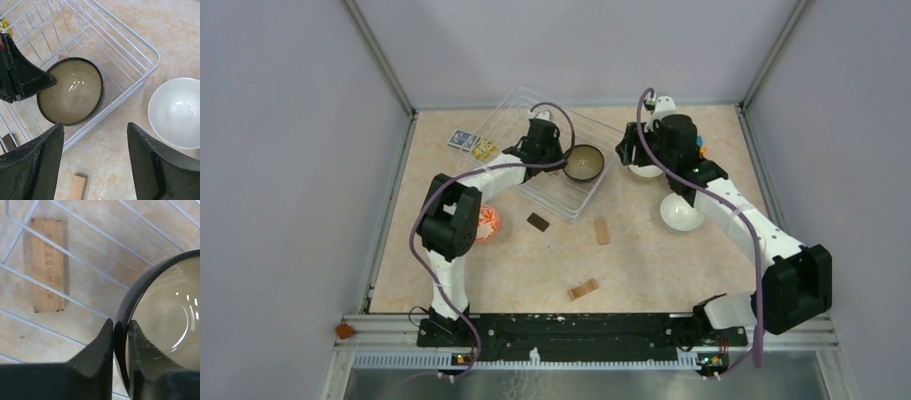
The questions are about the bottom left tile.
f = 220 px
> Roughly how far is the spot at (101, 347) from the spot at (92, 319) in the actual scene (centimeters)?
About 11.9 cm, straight-line.
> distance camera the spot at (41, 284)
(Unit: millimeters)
It's about 180 mm away.
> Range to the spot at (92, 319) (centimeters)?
Close to 21.6 cm.
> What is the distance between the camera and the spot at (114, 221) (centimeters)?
Roughly 21.1 cm.
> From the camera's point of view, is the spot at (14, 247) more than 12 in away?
No.
